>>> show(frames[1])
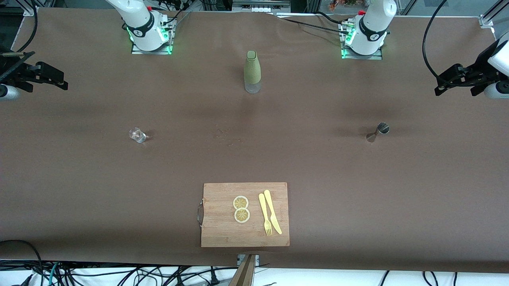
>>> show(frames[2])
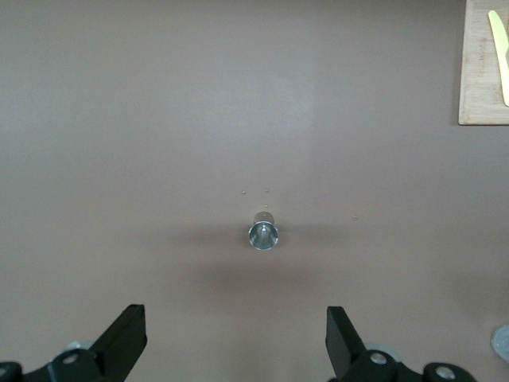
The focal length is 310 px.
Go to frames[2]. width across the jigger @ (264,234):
0.054 m
